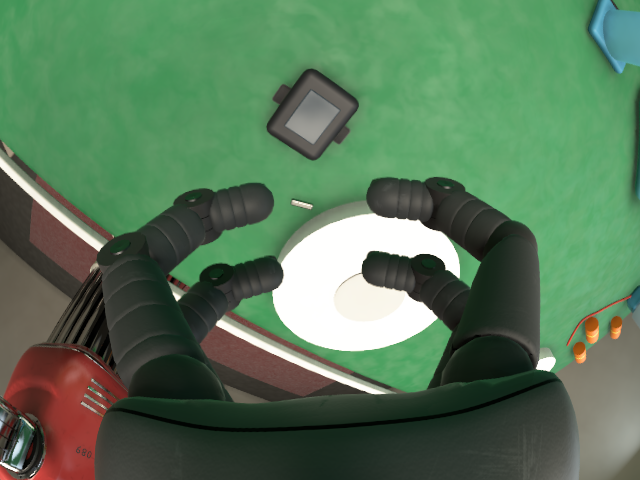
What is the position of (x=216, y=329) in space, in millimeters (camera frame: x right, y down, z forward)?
(-632, 547, 1644)

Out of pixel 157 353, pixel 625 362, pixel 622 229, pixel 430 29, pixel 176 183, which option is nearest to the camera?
pixel 157 353

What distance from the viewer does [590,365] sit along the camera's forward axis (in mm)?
1078

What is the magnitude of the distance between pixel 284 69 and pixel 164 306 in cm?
28.7

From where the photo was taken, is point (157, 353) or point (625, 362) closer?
point (157, 353)

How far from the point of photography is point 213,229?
0.332ft

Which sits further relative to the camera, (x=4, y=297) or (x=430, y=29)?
(x=4, y=297)

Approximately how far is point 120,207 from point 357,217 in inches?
13.11

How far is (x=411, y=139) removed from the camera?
0.317 m

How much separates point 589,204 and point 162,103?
0.691 m

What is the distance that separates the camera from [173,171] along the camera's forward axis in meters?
0.327

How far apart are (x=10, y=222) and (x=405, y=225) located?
2.293 metres

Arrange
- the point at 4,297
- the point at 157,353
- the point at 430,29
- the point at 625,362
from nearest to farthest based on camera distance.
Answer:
the point at 157,353, the point at 430,29, the point at 625,362, the point at 4,297

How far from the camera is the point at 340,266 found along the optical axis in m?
0.378

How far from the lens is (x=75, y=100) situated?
10.01 inches

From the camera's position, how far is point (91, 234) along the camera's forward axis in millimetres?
357

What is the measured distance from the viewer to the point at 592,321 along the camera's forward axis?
0.576 metres

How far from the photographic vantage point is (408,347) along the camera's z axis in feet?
1.834

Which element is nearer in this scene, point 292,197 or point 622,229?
point 292,197

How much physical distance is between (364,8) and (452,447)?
335 millimetres

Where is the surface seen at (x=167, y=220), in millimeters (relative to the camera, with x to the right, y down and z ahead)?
(-49, -6, 85)

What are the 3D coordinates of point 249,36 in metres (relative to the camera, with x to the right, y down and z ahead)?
(-0.073, -0.211, 0.245)

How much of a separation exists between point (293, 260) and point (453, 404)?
1.117 ft
